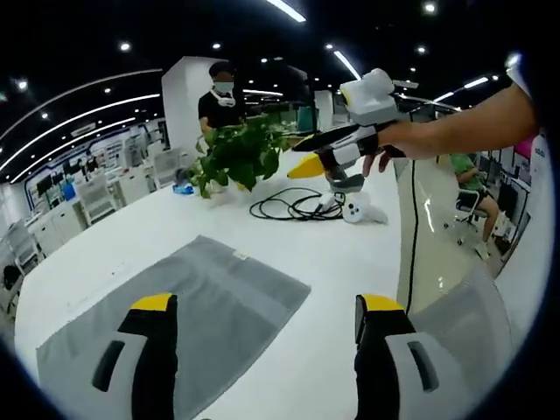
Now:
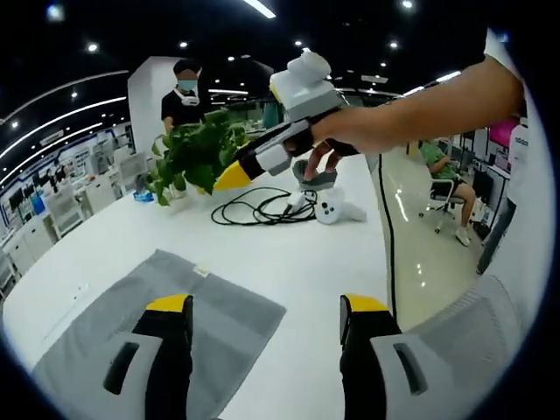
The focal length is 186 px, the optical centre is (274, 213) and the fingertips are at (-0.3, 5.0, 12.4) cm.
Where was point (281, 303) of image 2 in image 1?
[307, 284]
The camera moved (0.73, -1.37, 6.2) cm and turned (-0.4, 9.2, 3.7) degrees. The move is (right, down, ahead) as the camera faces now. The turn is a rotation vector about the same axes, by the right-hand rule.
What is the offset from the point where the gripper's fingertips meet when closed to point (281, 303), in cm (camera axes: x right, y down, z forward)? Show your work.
In image 1: (307, 284)
Lens distortion: too large to triangulate
Estimated depth ~ 26.4 cm
Right of the camera ~ 1.2 cm
Down from the camera ~ 14.0 cm
Offset = (right, down, depth) - fingertips = (1.2, 14.0, 26.4) - (-0.3, 5.0, 12.4) = (1.5, 9.0, 14.0) cm
If I closed now, would that point be between the fingertips? no
